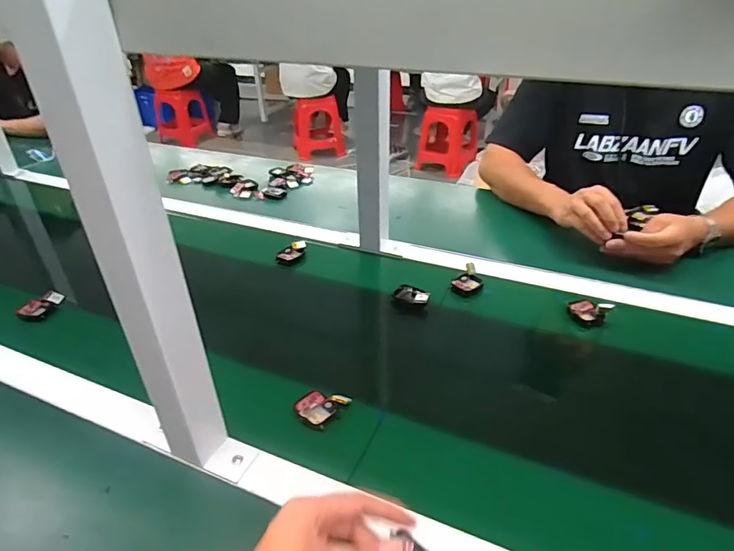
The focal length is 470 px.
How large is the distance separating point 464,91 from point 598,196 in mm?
2189

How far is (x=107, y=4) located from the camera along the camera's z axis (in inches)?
10.77

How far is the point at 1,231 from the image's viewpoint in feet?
4.595

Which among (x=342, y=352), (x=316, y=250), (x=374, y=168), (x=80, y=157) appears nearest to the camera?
(x=80, y=157)

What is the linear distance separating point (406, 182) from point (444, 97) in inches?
76.33

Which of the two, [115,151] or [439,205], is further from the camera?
[439,205]

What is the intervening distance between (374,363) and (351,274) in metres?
0.211

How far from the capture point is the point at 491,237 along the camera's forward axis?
3.105 feet

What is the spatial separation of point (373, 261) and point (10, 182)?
0.934 m

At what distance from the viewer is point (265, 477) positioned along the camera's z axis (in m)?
0.450

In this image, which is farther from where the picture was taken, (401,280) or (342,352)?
(342,352)

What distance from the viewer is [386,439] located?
485mm

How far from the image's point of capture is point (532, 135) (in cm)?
97.1

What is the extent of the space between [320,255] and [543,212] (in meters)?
0.406

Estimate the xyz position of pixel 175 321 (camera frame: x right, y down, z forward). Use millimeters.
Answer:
(-154, 37, 379)

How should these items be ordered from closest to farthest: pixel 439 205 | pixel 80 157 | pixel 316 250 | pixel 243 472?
pixel 80 157 → pixel 243 472 → pixel 316 250 → pixel 439 205

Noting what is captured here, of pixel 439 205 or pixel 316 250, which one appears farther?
pixel 439 205

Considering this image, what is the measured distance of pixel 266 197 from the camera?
974mm

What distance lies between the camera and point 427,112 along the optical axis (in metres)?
2.769

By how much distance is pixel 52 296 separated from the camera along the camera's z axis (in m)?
0.684

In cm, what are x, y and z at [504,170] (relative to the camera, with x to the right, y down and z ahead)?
(27.0, -20.7, 92.1)

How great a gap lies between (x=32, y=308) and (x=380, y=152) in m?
0.538

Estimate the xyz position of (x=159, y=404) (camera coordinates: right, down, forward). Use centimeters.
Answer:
(-18.2, 11.3, 41.6)
